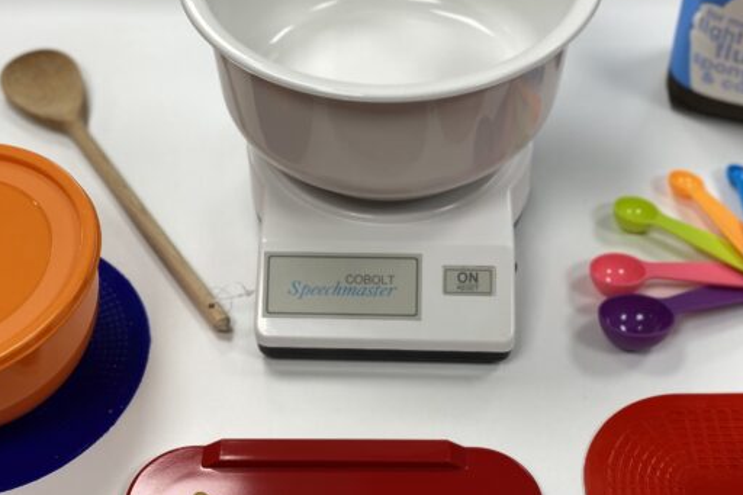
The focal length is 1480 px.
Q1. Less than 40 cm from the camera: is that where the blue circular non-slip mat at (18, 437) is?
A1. no

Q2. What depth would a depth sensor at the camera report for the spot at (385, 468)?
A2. 78.9 cm

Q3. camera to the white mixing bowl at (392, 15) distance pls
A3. 90.1 cm

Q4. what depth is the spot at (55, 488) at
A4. 79.2 cm

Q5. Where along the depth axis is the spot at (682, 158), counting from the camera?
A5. 93.2 cm

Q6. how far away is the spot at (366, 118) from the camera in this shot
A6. 73.1 cm

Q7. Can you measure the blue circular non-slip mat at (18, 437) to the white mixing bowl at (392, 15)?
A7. 33.7 cm

